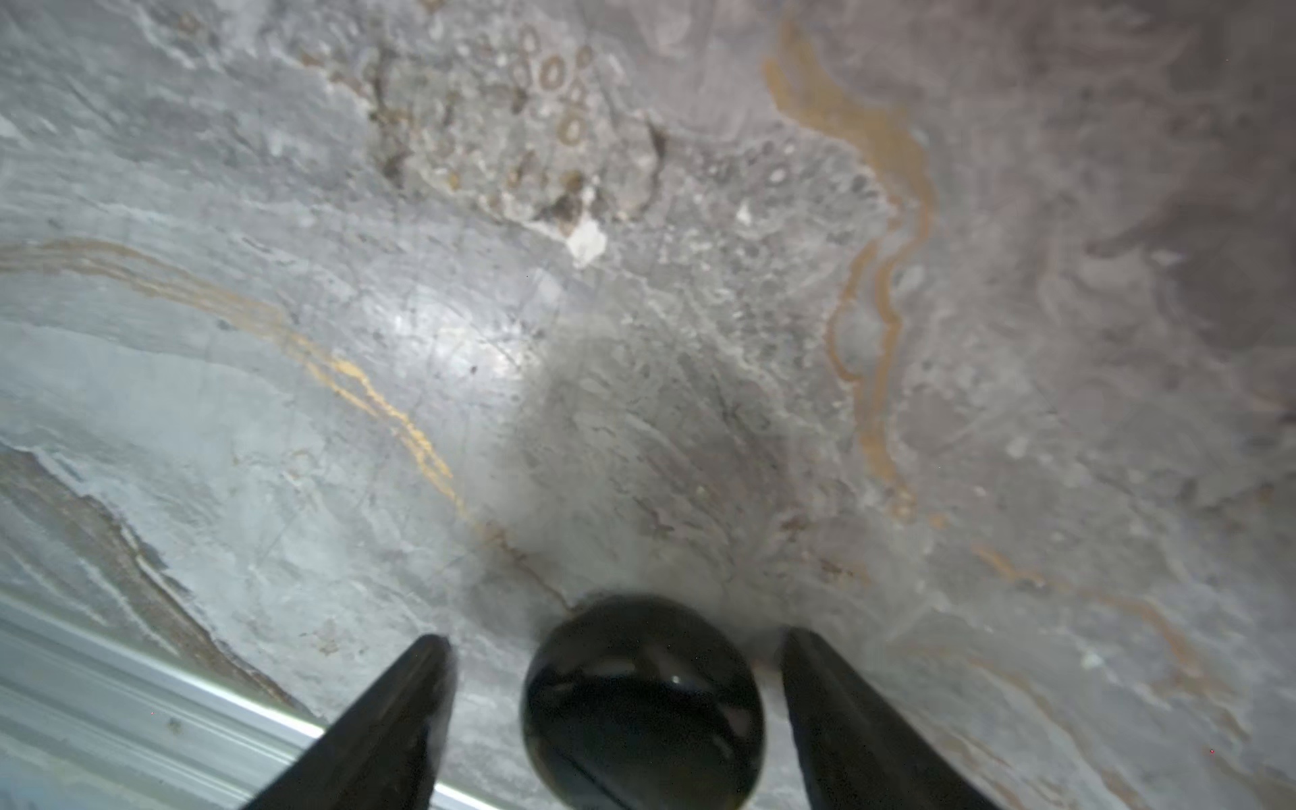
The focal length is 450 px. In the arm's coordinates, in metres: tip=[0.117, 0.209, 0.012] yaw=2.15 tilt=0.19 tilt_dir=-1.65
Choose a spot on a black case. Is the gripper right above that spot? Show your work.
Black case: at (643, 703)
Spot straight below the gripper: (625, 657)
Gap right in the picture: about 0.005 m
Gap up in the picture: about -0.001 m
Picture right, in the arm's axes = (cos(yaw), sin(yaw)) = (cos(2.15), sin(2.15)) = (-0.547, 0.837)
Picture up, in the arm's axes = (-sin(yaw), cos(yaw)) = (-0.837, -0.547)
Move = gap right * picture right + gap up * picture up = 0.005 * (-0.547, 0.837) + (-0.001) * (-0.837, -0.547) = (-0.002, 0.005) m
New position = tip + move = (0.117, 0.209) + (-0.002, 0.005) = (0.115, 0.214) m
Length of the move = sqrt((-0.002)^2 + 0.005^2) = 0.005 m
Lined up (within 0.02 m)? 0.005 < 0.02, so yes
